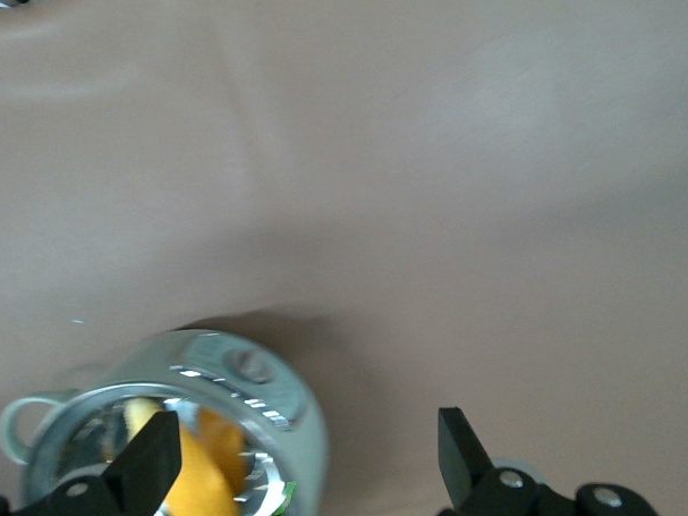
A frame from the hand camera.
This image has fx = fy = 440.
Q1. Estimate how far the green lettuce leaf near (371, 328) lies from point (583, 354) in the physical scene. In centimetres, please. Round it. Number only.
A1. no green lettuce leaf in this image

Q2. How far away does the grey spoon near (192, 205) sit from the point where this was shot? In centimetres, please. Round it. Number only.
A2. not in frame

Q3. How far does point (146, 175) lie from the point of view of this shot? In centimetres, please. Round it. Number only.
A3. 43

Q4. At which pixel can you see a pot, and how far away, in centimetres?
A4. (287, 407), 38 cm

